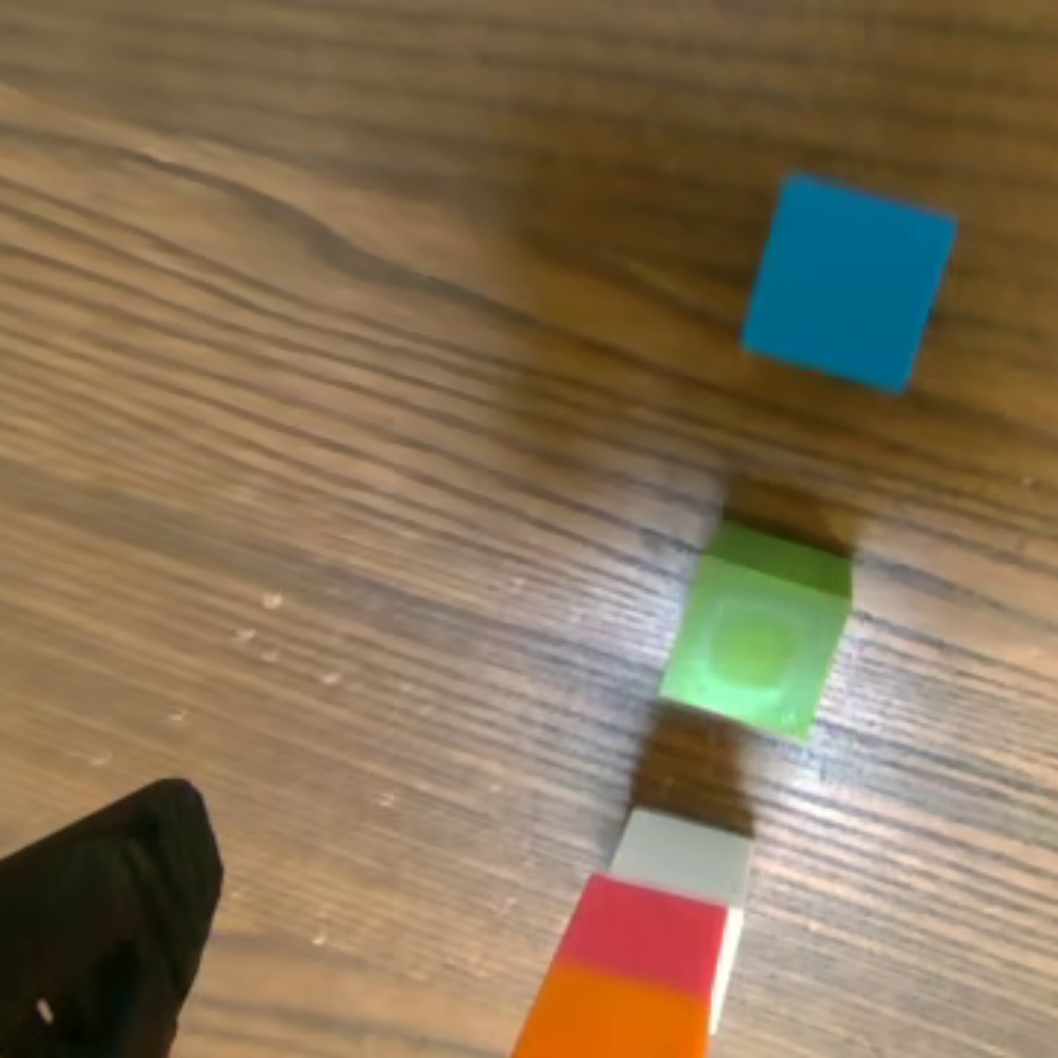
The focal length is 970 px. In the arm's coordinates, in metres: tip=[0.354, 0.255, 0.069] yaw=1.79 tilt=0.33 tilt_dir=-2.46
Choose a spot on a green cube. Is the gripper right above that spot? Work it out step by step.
Green cube: pixel (756, 624)
Where the gripper would land: (734, 656)
Offset right in the image ~ 0.003 m
Offset up in the image ~ 0.005 m
Image right, in the arm's axes = (cos(yaw), sin(yaw)) = (cos(1.79), sin(1.79)) = (-0.217, 0.976)
Image up, in the arm's axes = (-sin(yaw), cos(yaw)) = (-0.976, -0.217)
Move = offset right * image right + offset up * image up = 0.003 * (-0.217, 0.976) + 0.005 * (-0.976, -0.217) = (-0.006, 0.002) m
New position = tip + move = (0.354, 0.255) + (-0.006, 0.002) = (0.348, 0.257) m
Distance to move = sqrt((-0.006)**2 + 0.002**2) = 0.006 m
Lined up (within 0.02 m)? 0.006 < 0.02, so yes
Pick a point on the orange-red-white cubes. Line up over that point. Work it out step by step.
Orange-red-white cubes: pixel (648, 936)
Where the gripper would land: (734, 656)
Offset right in the image ~ -0.011 m
Offset up in the image ~ -0.045 m
Image right, in the arm's axes = (cos(yaw), sin(yaw)) = (cos(1.79), sin(1.79)) = (-0.217, 0.976)
Image up, in the arm's axes = (-sin(yaw), cos(yaw)) = (-0.976, -0.217)
Move = offset right * image right + offset up * image up = -0.011 * (-0.217, 0.976) + (-0.045) * (-0.976, -0.217) = (0.046, -0.001) m
New position = tip + move = (0.354, 0.255) + (0.046, -0.001) = (0.400, 0.254) m
Distance to move = sqrt(0.046**2 + (-0.001)**2) = 0.046 m
Already lined up (within 0.02 m)? 0.046 >= 0.02, so no
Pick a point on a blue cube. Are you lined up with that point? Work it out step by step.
Blue cube: pixel (847, 280)
Where the gripper would land: (734, 656)
Offset right in the image ~ 0.014 m
Offset up in the image ~ 0.060 m
Image right, in the arm's axes = (cos(yaw), sin(yaw)) = (cos(1.79), sin(1.79)) = (-0.217, 0.976)
Image up, in the arm's axes = (-sin(yaw), cos(yaw)) = (-0.976, -0.217)
Move = offset right * image right + offset up * image up = 0.014 * (-0.217, 0.976) + 0.060 * (-0.976, -0.217) = (-0.062, 0.001) m
New position = tip + move = (0.354, 0.255) + (-0.062, 0.001) = (0.292, 0.256) m
Distance to move = sqrt((-0.062)**2 + 0.001**2) = 0.062 m
Lined up (within 0.02 m)? 0.062 >= 0.02, so no
